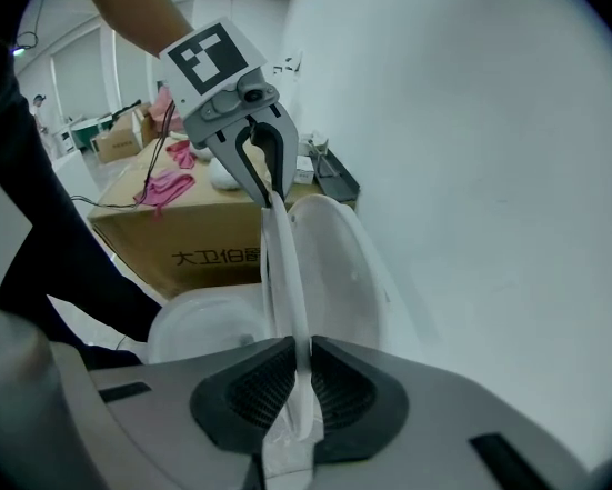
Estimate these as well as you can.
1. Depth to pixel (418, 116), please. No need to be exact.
26 centimetres
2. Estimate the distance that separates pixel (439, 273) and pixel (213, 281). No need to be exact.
79 centimetres
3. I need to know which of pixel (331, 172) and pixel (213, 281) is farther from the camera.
pixel (213, 281)
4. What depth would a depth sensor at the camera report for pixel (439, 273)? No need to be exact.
27 centimetres
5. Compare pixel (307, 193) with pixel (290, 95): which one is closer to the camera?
pixel (307, 193)
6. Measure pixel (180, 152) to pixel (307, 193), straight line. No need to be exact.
56 centimetres
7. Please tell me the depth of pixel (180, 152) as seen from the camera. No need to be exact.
54 centimetres
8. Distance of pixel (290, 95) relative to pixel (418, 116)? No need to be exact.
140 centimetres
